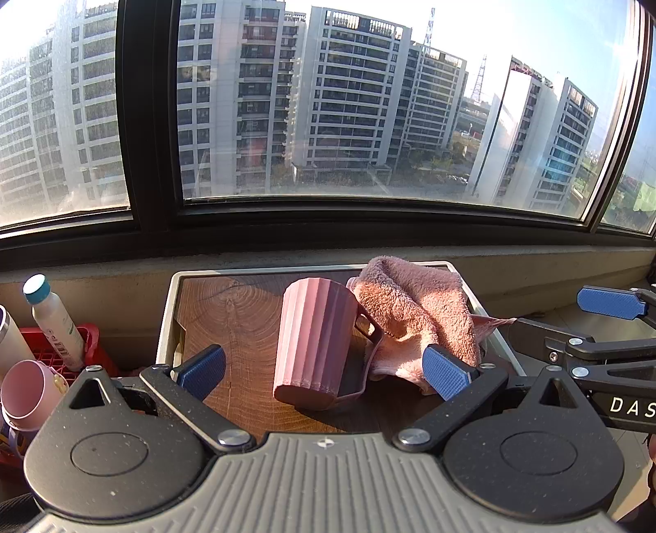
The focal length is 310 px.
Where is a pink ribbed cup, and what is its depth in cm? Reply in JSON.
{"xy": [314, 345], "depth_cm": 24.6}
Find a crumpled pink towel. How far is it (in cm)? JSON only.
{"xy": [414, 316], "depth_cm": 28.6}
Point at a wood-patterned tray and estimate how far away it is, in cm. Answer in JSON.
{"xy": [230, 316], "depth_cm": 33.4}
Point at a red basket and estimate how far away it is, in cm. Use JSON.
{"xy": [94, 348], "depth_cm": 34.7}
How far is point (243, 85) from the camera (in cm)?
35.0
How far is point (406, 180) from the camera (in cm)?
52.1
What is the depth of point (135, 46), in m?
0.23
